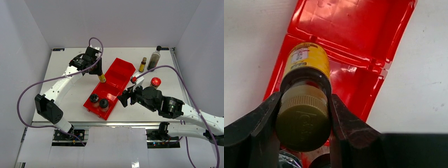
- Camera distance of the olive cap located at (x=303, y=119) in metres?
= 0.108
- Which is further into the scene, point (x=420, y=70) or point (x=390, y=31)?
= point (x=420, y=70)
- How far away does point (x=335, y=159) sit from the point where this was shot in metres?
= 0.097
